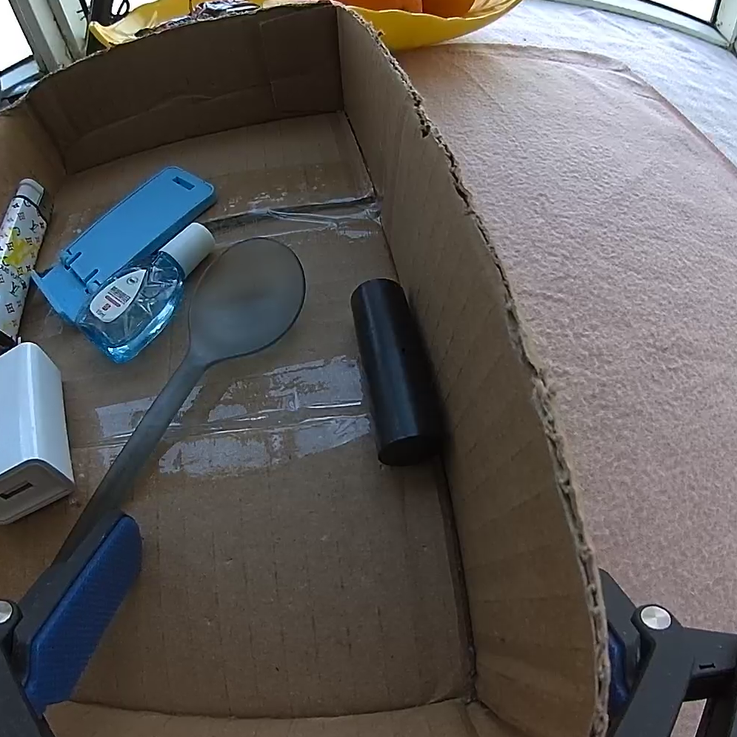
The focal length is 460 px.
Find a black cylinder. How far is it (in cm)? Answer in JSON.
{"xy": [403, 392], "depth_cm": 10.8}
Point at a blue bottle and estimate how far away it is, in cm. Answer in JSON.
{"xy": [139, 298], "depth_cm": 13.3}
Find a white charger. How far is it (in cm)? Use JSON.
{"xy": [12, 446], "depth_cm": 10.2}
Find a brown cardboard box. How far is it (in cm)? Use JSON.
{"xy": [341, 643], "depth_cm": 9.7}
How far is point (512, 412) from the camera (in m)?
0.071
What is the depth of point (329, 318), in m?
0.139
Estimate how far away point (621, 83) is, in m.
0.218
